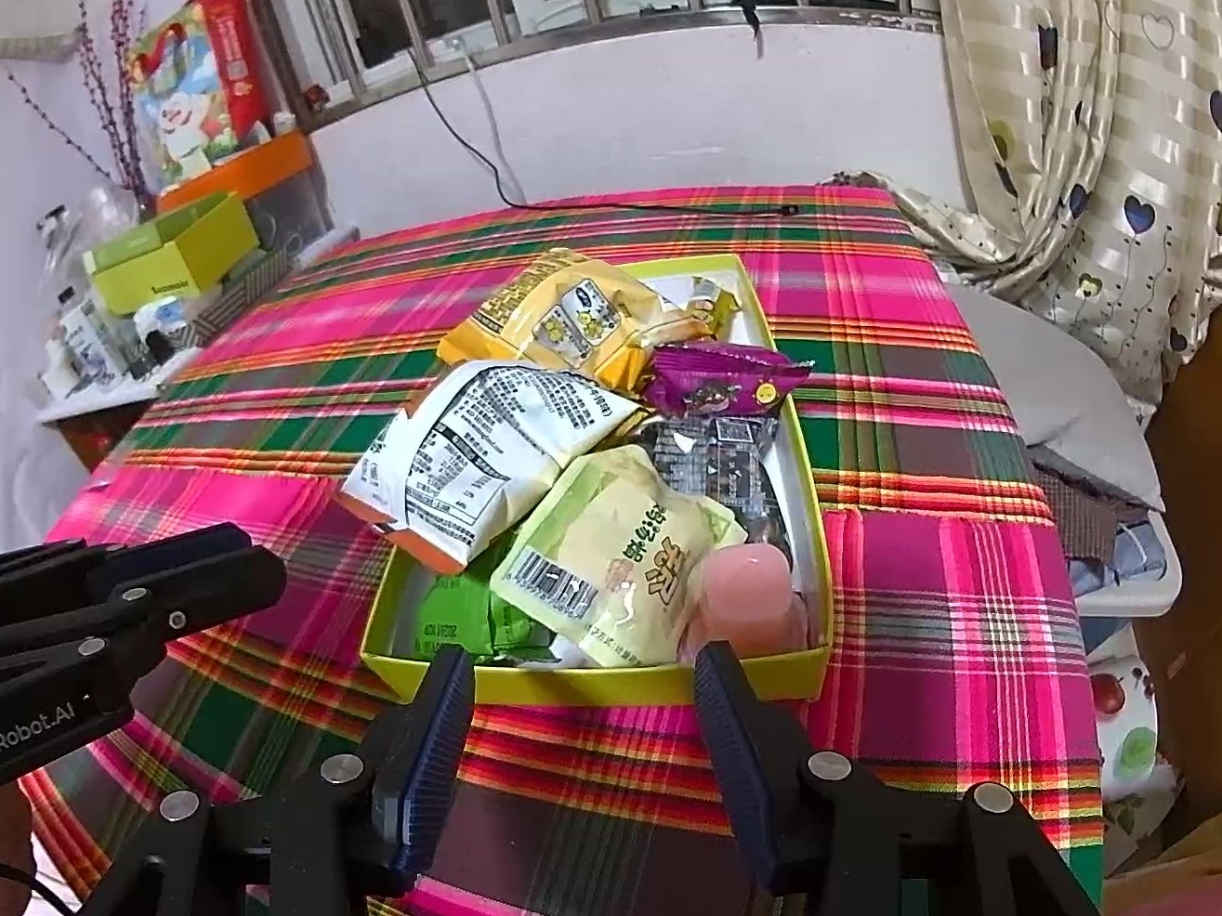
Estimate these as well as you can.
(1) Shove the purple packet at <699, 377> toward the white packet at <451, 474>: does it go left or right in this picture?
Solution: left
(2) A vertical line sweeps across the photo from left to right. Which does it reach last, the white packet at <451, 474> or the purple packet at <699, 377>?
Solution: the purple packet
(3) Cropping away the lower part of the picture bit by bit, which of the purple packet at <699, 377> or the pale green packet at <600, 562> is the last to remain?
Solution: the purple packet
